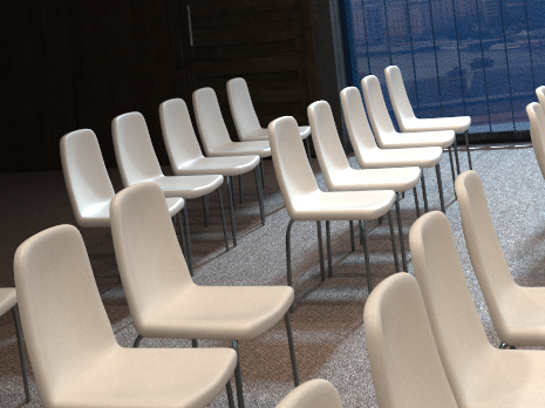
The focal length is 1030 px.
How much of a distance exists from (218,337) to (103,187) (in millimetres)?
2441

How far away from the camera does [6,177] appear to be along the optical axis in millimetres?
10210

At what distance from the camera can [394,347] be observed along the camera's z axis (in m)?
2.40

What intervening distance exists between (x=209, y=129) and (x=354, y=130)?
1.39 metres

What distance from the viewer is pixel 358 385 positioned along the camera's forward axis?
4274 mm

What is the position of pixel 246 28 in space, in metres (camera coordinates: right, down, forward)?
(-0.24, -1.57, 9.33)

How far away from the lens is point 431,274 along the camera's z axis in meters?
2.94

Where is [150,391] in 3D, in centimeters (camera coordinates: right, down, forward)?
(-35, 52, 316)

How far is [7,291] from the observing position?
4.32 meters

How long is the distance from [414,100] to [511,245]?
346cm

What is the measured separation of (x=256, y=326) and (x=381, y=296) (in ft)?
4.41

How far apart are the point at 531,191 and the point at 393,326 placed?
16.4 feet

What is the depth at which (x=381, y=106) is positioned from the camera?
711 cm

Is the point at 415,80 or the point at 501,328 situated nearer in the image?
the point at 501,328

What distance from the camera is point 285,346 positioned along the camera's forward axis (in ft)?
15.7

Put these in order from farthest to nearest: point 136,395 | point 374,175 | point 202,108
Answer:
point 202,108, point 374,175, point 136,395

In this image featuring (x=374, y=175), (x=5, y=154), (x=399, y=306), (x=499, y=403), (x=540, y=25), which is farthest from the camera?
(x=5, y=154)

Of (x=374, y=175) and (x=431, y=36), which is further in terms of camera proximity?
(x=431, y=36)

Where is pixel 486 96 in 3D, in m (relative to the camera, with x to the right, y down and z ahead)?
(1.86, -0.91, 8.94)

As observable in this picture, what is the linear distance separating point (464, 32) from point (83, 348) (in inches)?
245

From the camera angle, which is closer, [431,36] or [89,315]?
[89,315]

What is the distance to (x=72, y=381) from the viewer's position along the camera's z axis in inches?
129

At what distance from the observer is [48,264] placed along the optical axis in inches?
130
